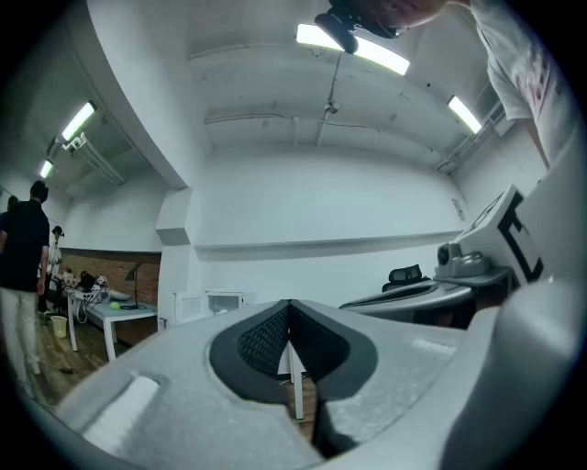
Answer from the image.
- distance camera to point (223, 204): 1.54 metres
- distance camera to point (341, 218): 1.59 metres
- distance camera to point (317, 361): 0.07 metres
